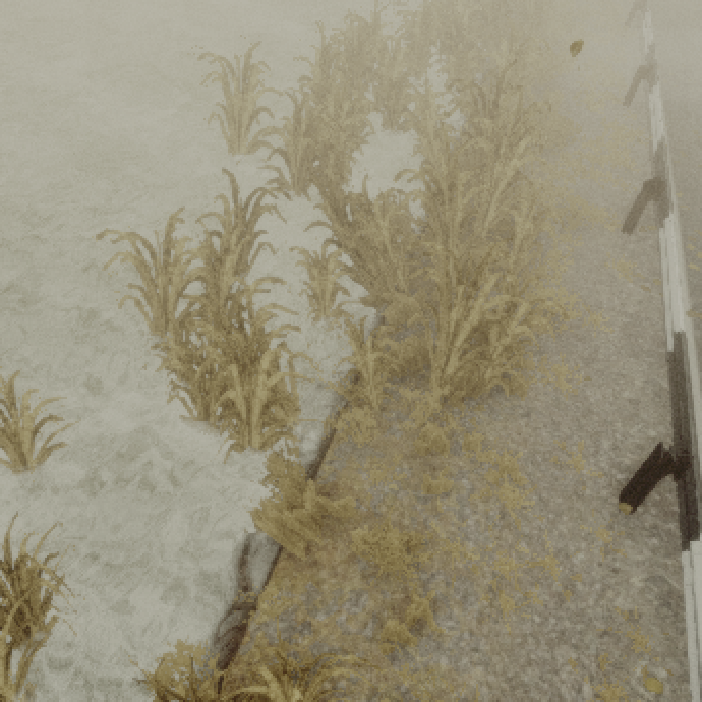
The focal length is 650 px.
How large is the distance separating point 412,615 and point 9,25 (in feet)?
41.8

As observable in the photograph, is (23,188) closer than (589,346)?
No

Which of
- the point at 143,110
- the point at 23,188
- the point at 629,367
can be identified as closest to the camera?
the point at 629,367

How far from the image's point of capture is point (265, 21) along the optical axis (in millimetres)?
14418

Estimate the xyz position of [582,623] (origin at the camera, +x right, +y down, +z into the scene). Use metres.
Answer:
(1.96, 2.27, 5.38)

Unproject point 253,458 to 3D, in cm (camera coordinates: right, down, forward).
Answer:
(-91, 103, 658)

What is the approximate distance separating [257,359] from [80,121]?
22.7ft

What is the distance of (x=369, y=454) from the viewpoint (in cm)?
635

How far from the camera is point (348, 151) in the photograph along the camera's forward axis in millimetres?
9938

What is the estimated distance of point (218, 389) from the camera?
629 cm

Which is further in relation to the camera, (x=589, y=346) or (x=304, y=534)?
(x=589, y=346)

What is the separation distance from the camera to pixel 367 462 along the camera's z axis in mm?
6288

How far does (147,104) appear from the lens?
11.3 metres

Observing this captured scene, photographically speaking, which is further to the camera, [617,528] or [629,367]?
[629,367]

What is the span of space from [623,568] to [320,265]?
4.34 m

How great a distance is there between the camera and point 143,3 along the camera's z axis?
1406 centimetres

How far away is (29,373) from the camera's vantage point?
7.14m

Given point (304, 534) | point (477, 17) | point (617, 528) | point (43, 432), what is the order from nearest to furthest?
point (304, 534)
point (617, 528)
point (43, 432)
point (477, 17)

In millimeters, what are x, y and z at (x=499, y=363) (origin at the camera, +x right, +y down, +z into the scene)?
(1565, 118, 6640)

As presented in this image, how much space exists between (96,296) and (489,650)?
5787 millimetres

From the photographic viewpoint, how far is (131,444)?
6.70 meters

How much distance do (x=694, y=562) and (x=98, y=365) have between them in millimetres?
6044

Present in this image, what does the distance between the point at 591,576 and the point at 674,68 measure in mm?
13732
